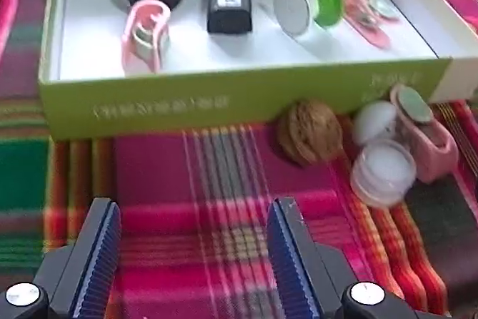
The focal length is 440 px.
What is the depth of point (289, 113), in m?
0.190
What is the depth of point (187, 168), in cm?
19.1
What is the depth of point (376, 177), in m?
0.172
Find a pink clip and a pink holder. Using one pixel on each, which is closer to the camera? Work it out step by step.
Pink clip: at (147, 28), depth ≈ 24.0 cm
Pink holder: at (433, 148), depth ≈ 18.0 cm
Compare the depths: 18.0 < 24.0
Closer to the camera: pink holder
